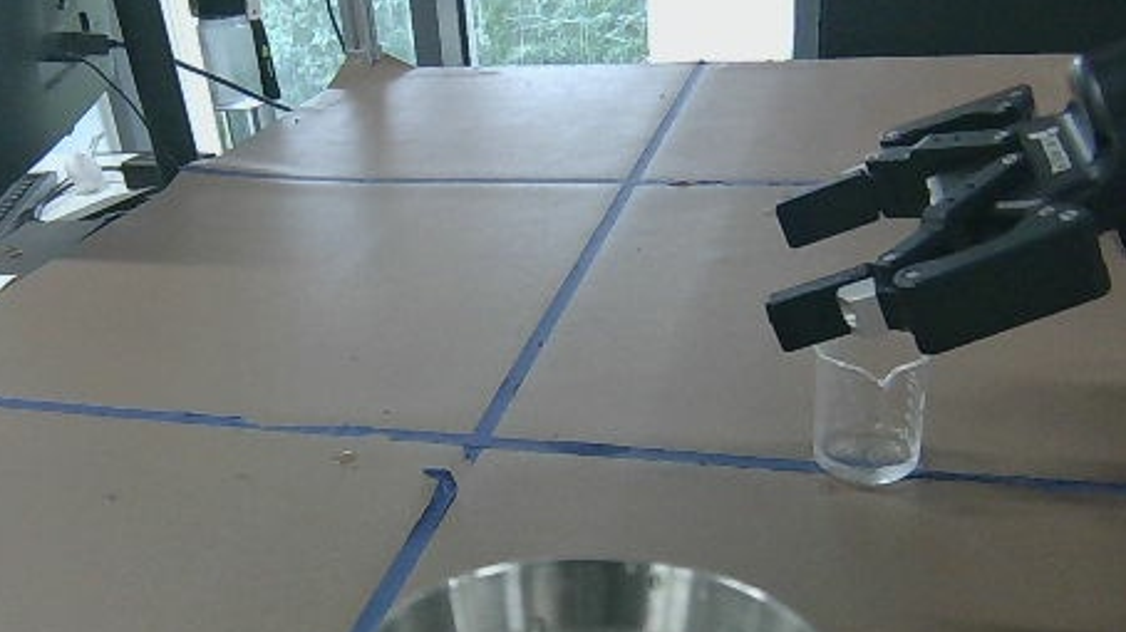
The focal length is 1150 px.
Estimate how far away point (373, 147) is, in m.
1.050
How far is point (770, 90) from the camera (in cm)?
110.0
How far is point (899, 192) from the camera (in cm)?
49.6
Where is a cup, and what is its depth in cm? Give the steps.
Position in the image: (886, 387)
Edge pixels: (814, 407), (923, 407)
Span in the image = 923 - 814 = 109 px
True span ≈ 4.5 cm
Distance = focal length · true span / span in the image = 1150 · 4.5 / 109 = 47.5 cm
